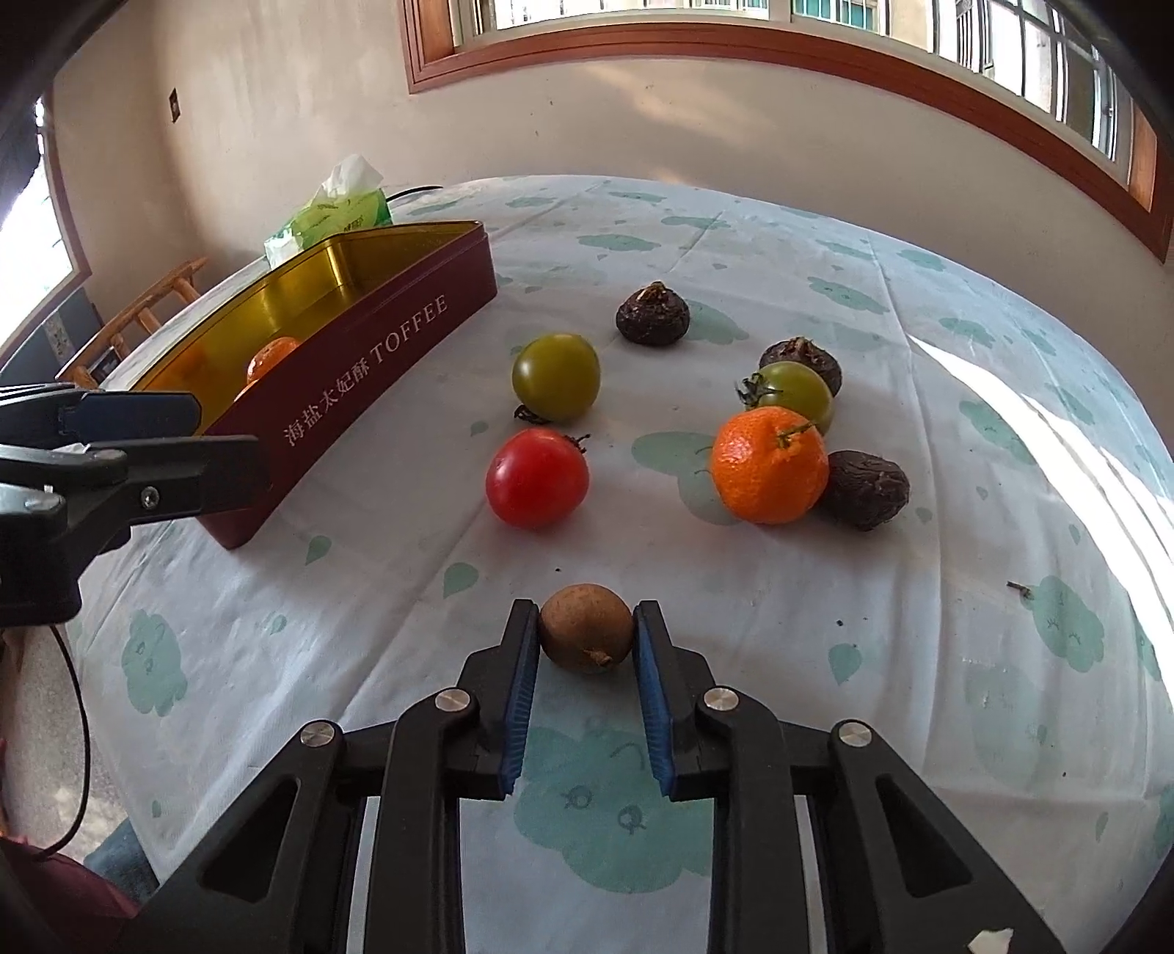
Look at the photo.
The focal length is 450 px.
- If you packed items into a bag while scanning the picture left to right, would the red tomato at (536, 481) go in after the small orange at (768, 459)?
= no
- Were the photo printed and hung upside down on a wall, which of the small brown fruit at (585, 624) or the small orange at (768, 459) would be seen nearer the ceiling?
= the small brown fruit
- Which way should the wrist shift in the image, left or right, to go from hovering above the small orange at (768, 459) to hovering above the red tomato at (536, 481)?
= left
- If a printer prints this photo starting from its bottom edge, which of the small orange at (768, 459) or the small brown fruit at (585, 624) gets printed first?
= the small brown fruit
